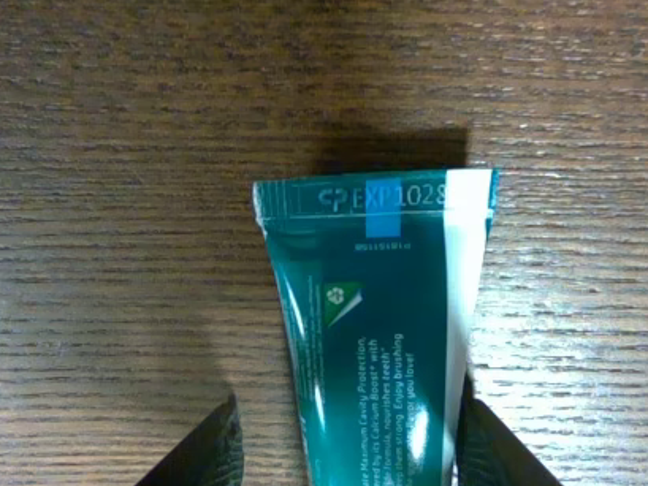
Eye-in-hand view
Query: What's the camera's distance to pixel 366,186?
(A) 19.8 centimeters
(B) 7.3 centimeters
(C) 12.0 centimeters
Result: (B) 7.3 centimeters
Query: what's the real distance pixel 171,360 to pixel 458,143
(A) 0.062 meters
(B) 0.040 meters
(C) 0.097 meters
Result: (A) 0.062 meters
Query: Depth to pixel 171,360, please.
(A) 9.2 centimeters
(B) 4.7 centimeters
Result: (A) 9.2 centimeters
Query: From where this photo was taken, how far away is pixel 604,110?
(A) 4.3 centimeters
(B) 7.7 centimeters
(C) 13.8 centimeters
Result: (B) 7.7 centimeters
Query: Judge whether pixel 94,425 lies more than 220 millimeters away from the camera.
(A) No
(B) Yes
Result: (A) No
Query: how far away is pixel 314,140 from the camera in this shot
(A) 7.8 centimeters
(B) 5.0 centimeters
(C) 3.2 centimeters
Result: (A) 7.8 centimeters
